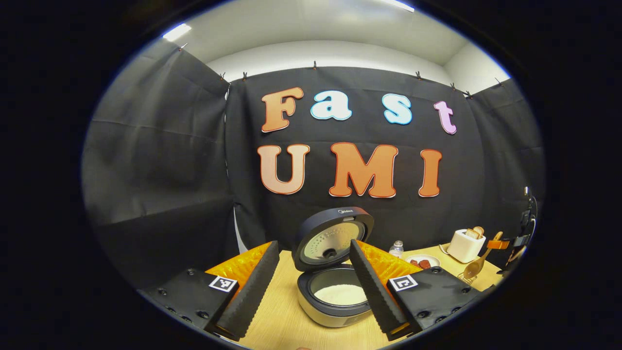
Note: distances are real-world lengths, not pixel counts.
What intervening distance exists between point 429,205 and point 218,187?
1267mm

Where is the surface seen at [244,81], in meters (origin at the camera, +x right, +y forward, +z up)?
(-0.495, 0.873, 0.809)

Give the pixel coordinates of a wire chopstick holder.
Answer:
(467, 280)

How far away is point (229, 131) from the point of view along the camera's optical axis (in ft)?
2.933

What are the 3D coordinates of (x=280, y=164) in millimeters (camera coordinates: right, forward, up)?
(-173, 854, 79)

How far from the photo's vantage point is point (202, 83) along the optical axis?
610mm

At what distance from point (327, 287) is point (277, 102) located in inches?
41.80

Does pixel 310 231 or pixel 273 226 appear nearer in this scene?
pixel 310 231

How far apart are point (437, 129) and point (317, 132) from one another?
0.777 meters

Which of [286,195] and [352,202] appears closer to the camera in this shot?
[352,202]

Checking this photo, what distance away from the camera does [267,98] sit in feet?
2.799

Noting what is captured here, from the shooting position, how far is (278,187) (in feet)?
2.841

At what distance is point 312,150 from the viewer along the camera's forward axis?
80.9 centimetres

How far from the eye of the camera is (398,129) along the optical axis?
2.403ft

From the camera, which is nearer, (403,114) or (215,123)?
(403,114)

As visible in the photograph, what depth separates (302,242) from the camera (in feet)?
1.033

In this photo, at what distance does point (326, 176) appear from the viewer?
2.627 ft

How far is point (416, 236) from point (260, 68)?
1713mm
